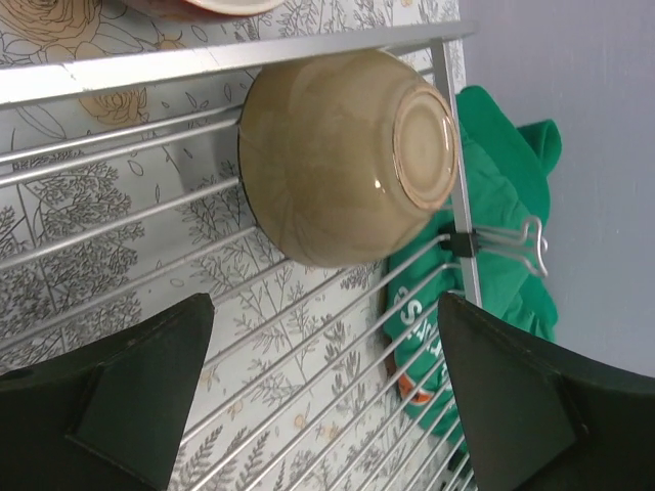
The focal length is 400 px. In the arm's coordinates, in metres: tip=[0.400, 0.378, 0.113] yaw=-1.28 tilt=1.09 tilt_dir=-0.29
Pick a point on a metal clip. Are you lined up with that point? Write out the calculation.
Metal clip: pixel (512, 246)
Spot straight below the gripper: (197, 280)
Offset right in the picture ≈ 0.170 m
Offset up in the picture ≈ 0.017 m
Picture right, in the arm's axes = (cos(yaw), sin(yaw)) = (cos(-1.28), sin(-1.28)) = (0.287, -0.958)
Picture up, in the arm's axes = (-sin(yaw), cos(yaw)) = (0.958, 0.287)
Move = offset right × picture right + offset up × picture up = 0.170 × (0.287, -0.958) + 0.017 × (0.958, 0.287) = (0.065, -0.158) m
Target = tip + move = (0.400, 0.378) + (0.065, -0.158) = (0.465, 0.220) m
Length of the move = √(0.065² + (-0.158)²) = 0.171 m
Lined up (within 0.02 m)? 0.171 ≥ 0.02, so no
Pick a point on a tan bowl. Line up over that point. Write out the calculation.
Tan bowl: pixel (343, 153)
Spot straight below the gripper: (197, 280)
Offset right in the picture ≈ 0.009 m
Offset up in the picture ≈ 0.055 m
Picture right, in the arm's axes = (cos(yaw), sin(yaw)) = (cos(-1.28), sin(-1.28)) = (0.287, -0.958)
Picture up, in the arm's axes = (-sin(yaw), cos(yaw)) = (0.958, 0.287)
Move = offset right × picture right + offset up × picture up = 0.009 × (0.287, -0.958) + 0.055 × (0.958, 0.287) = (0.055, 0.007) m
Target = tip + move = (0.400, 0.378) + (0.055, 0.007) = (0.455, 0.385) m
Length of the move = √(0.055² + 0.007²) = 0.055 m
Lined up already (within 0.02 m)? 0.055 ≥ 0.02, so no
